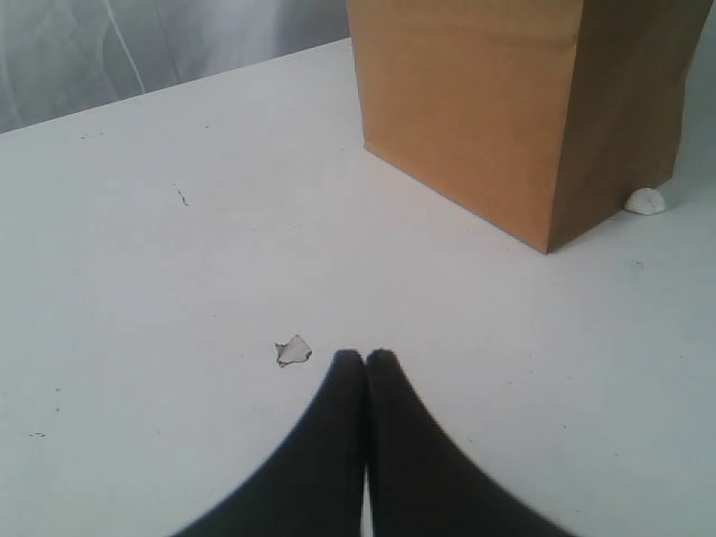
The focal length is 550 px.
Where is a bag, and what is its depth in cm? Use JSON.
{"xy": [480, 112], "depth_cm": 34.6}
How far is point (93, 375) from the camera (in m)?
0.33
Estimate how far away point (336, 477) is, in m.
0.07
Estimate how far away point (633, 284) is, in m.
0.33
